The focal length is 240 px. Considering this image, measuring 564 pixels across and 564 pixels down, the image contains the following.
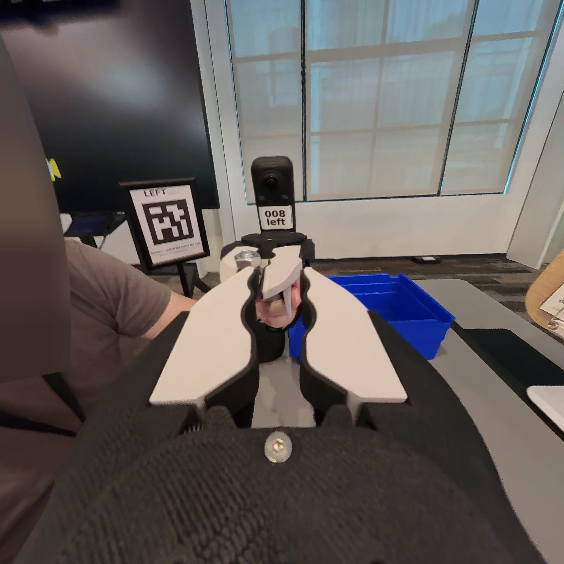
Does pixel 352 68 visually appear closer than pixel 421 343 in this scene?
No

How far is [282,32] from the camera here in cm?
226.5

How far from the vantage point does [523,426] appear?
338 millimetres

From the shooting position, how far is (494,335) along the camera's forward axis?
519mm

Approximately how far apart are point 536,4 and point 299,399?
12.615ft

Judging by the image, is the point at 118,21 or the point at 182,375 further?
the point at 118,21

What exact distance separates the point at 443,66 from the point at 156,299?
11.016ft

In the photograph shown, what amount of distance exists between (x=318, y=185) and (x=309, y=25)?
4.633ft

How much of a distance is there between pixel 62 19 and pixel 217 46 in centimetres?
158.0

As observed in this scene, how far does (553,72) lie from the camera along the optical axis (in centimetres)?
220.7

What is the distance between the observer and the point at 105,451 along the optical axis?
53mm

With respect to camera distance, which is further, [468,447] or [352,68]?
[352,68]

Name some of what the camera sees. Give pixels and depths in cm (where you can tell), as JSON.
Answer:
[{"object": "blue bin", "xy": [397, 305], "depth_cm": 61.6}, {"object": "nut", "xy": [247, 260]}, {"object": "black mat", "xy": [503, 345], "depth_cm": 48.9}]

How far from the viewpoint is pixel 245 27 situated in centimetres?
226.3

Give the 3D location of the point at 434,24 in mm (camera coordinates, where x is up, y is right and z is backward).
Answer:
(2381, 1410, -2186)

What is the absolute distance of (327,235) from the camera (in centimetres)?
297.3

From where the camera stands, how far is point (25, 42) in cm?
115.8

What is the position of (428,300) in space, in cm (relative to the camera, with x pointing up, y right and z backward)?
(-3.8, 30.0, -48.4)
